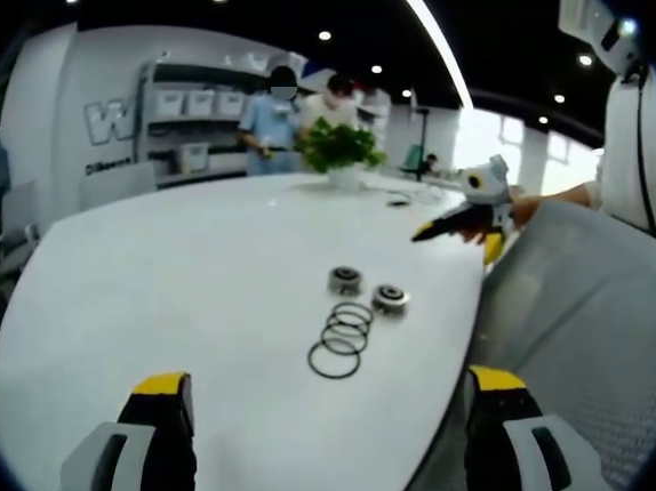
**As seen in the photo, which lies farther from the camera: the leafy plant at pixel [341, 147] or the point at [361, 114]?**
The point at [361, 114]

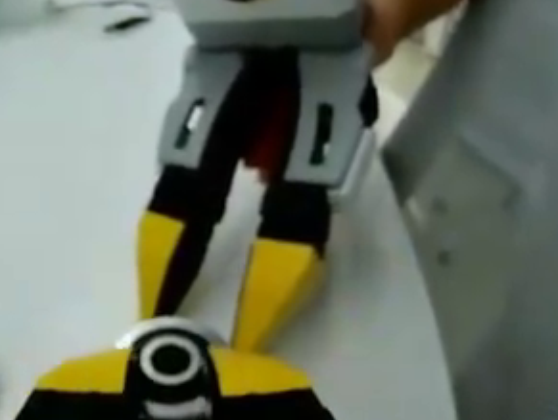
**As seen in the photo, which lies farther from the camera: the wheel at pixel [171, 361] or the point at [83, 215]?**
The point at [83, 215]

